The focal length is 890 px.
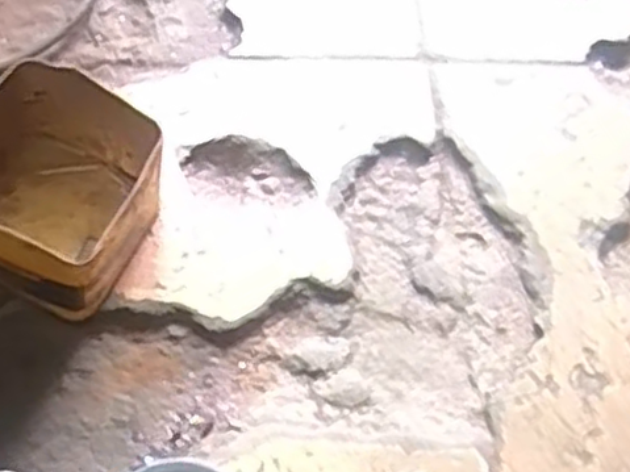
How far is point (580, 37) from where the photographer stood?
77.2 centimetres

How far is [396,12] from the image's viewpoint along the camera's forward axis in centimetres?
74.7

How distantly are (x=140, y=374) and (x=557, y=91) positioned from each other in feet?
1.307

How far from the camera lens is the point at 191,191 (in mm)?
650

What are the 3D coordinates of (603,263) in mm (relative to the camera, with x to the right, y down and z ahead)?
(203, 19, 672)

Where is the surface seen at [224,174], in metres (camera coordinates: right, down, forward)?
(-0.069, -0.047, 0.668)

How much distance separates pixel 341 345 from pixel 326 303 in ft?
0.100

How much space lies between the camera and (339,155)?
67.2cm

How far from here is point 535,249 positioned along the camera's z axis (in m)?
0.665

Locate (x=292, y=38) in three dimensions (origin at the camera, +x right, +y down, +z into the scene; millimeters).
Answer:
(-18, -159, 717)

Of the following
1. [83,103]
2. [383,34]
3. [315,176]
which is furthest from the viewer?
[383,34]

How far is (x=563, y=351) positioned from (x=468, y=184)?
140 mm

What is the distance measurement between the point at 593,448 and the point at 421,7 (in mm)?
373

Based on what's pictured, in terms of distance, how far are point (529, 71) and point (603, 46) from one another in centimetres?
7.5

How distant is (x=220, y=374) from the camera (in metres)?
0.593

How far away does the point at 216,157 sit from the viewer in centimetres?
66.8

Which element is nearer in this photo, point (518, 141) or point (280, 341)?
point (280, 341)

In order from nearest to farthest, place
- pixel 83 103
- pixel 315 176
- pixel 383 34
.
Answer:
pixel 83 103, pixel 315 176, pixel 383 34

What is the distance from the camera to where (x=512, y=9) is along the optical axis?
77.4cm

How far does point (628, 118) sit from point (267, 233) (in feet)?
1.013

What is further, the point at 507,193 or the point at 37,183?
the point at 507,193

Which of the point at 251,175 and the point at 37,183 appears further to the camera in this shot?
the point at 251,175

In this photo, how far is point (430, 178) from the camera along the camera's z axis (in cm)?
68.9
